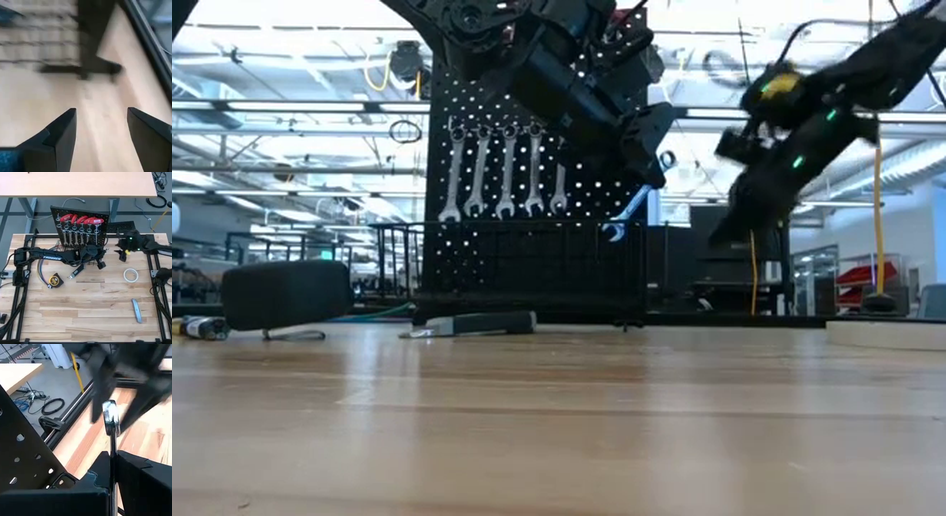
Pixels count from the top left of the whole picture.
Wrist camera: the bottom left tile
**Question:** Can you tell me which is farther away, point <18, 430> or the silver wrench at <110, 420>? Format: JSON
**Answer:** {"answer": "point <18, 430>"}

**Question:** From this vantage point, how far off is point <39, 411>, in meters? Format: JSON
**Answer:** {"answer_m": 2.11}

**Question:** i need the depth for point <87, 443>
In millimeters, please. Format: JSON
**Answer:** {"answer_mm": 354}

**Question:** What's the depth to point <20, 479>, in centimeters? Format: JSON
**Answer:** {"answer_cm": 20}

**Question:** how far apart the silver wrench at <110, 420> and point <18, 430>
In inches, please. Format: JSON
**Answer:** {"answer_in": 5}

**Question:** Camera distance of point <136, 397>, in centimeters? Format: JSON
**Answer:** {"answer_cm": 17}

